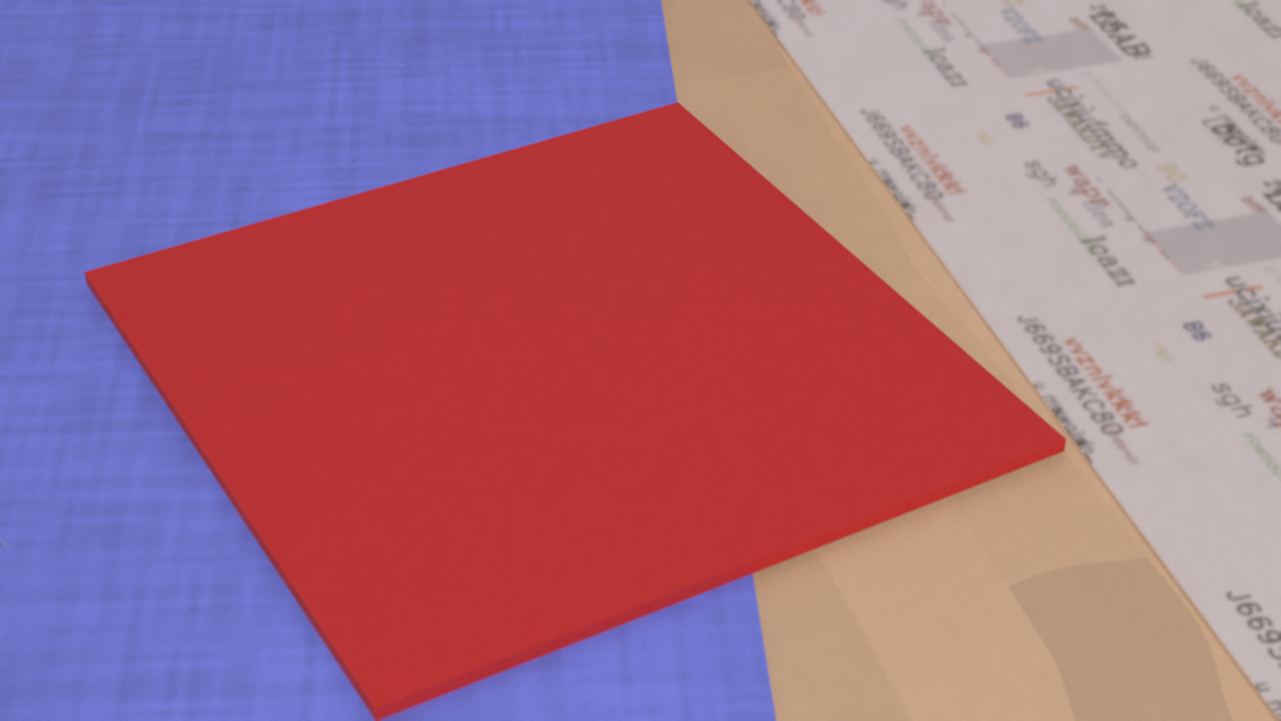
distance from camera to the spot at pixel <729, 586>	28.3 cm.
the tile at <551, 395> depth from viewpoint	31.0 cm.
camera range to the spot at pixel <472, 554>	28.4 cm.
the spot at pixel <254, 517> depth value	28.9 cm.
